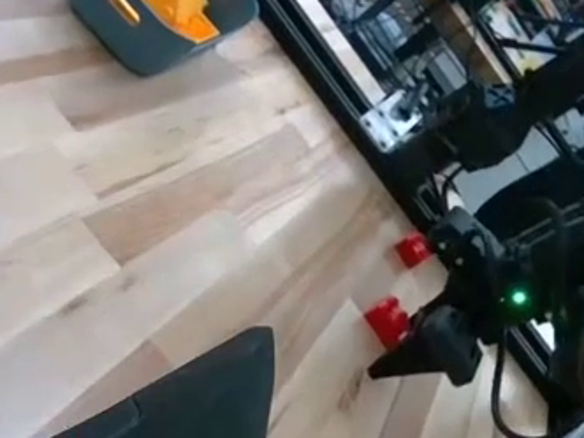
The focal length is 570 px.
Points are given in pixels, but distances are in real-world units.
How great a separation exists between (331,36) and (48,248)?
56.4 centimetres

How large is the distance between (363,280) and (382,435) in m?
0.16

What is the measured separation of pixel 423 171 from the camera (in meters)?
0.69

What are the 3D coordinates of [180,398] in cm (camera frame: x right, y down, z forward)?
(-1.4, 2.3, 7.5)

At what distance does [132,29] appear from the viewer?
0.45 m

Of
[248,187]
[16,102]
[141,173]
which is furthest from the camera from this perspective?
[248,187]

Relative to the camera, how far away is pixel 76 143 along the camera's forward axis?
0.41 metres

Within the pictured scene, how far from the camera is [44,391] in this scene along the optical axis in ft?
1.00

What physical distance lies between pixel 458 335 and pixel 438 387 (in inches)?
6.16

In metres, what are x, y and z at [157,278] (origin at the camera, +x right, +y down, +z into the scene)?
(-0.086, 0.040, 0.392)

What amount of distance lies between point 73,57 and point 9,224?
15.7cm

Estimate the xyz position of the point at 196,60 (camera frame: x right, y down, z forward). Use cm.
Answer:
(-8.5, -14.4, 55.4)

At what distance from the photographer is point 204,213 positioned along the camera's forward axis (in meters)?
0.46

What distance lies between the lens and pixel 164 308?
38.3cm

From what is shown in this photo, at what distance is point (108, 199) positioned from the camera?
400mm

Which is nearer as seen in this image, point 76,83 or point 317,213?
point 76,83

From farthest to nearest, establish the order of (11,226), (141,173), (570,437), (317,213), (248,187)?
(570,437), (317,213), (248,187), (141,173), (11,226)

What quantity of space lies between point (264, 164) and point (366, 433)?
258 millimetres

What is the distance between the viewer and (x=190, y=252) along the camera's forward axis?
0.42 meters

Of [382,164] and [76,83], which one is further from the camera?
[382,164]

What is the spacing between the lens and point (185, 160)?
471 millimetres

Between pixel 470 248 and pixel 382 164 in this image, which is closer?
pixel 470 248

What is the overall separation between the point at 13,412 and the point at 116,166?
183 mm
